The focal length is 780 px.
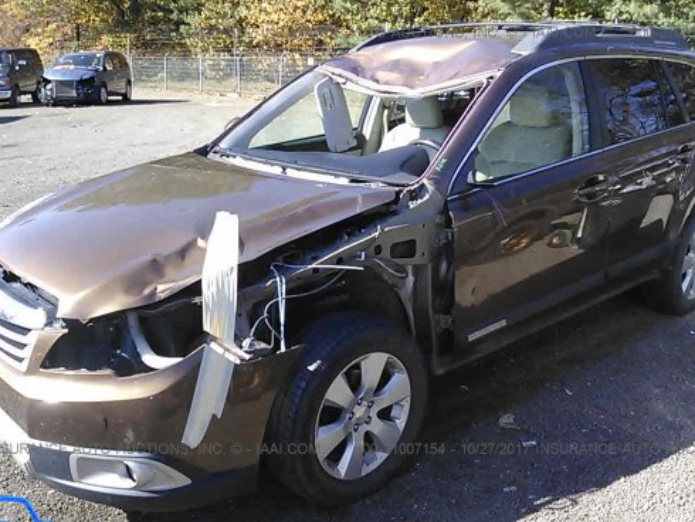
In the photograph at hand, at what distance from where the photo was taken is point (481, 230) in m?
3.61

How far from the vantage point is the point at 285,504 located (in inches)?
128

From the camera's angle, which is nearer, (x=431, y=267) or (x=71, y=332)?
(x=71, y=332)

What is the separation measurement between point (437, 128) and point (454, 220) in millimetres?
867

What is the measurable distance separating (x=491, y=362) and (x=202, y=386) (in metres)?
2.33

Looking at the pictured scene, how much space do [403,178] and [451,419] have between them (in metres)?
1.25

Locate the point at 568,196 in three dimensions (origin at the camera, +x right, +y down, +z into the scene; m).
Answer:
(1.14, -0.33, 4.05)

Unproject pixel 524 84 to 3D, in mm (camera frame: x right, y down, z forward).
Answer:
(892, -891, 3971)

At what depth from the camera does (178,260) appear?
2882 mm

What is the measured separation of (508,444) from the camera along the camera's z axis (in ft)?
12.1

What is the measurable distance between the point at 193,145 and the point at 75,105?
462 inches

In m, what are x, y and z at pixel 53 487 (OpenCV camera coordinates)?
(-1.07, 0.82, 2.81)

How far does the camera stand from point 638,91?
4702 millimetres

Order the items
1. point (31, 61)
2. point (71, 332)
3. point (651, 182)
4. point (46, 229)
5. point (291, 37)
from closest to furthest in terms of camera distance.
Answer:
point (71, 332), point (46, 229), point (651, 182), point (31, 61), point (291, 37)

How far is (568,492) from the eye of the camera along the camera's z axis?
3.32 m

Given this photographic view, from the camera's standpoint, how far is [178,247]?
2.96m

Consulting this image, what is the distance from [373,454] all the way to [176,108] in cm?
2188

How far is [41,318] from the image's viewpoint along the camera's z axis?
2.88 m

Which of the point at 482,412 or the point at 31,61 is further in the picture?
the point at 31,61

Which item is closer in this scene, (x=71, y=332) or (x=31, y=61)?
(x=71, y=332)

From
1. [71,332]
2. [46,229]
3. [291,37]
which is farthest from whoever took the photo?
[291,37]

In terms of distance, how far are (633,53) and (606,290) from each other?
56.0 inches

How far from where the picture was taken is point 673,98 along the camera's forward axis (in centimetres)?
499
